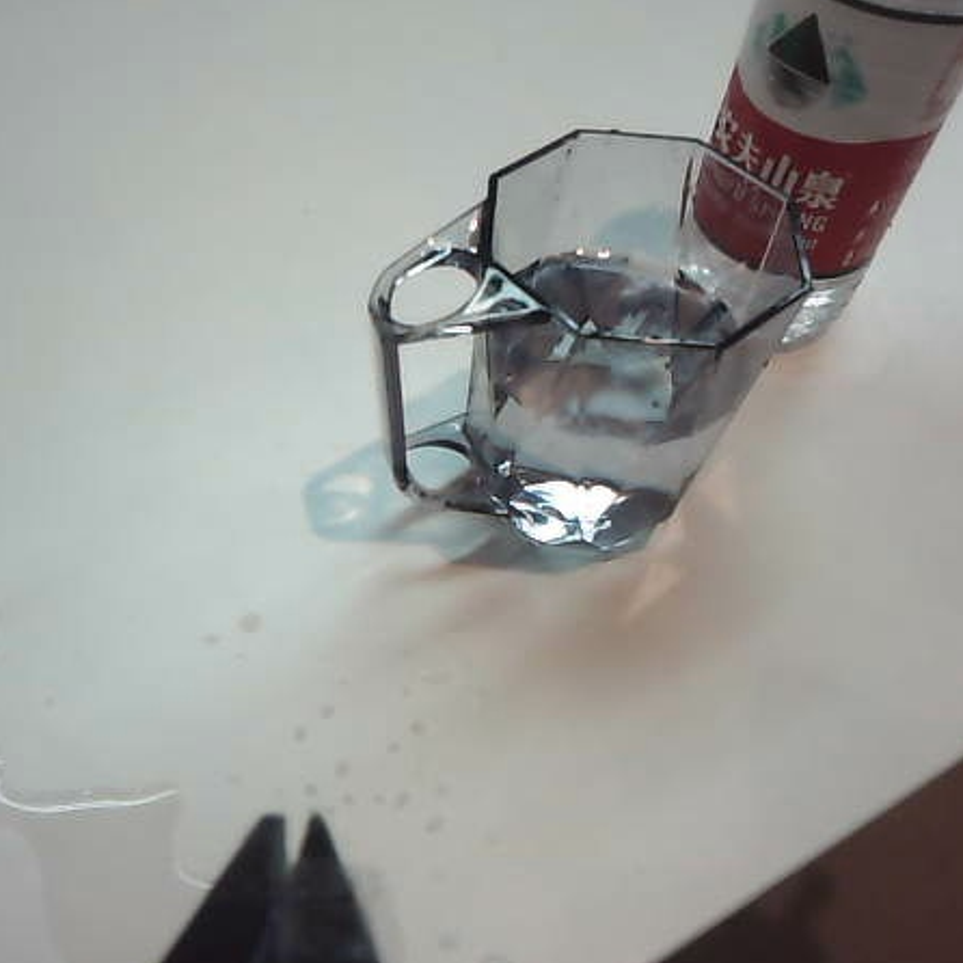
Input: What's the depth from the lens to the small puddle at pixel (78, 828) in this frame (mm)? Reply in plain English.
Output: The small puddle at pixel (78, 828) lies at roughly 253 mm from the camera.
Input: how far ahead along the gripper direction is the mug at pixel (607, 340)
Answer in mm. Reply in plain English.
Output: Along the gripper's pointing direction, the mug at pixel (607, 340) lies ahead of the fingertips by 146 mm.
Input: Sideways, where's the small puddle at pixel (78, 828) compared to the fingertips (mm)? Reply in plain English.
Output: The lateral move that lines the hand up with the small puddle at pixel (78, 828) is 71 mm to the left.
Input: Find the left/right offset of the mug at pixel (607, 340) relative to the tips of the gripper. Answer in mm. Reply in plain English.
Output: The off-center distance of the mug at pixel (607, 340) from the gripper centerline is 58 mm to the right.
